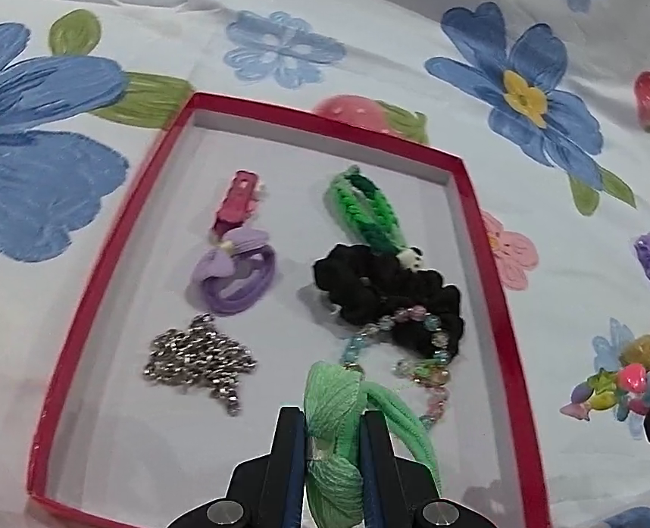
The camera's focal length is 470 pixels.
Pixel (552, 92) has a depth from the camera of 21.7 in.
The distance from the camera to pixel (637, 236) is 18.2 in.
The 3D distance between pixel (242, 385) and pixel (29, 411) comes to 3.9 in.
Of the two, pixel (279, 470) and pixel (242, 385), the one nearest the camera is pixel (279, 470).
The direct distance between pixel (637, 236) and pixel (369, 378) works out to 16.9 in.
Along the camera's viewing axis, pixel (369, 378) is 9.0 in out.
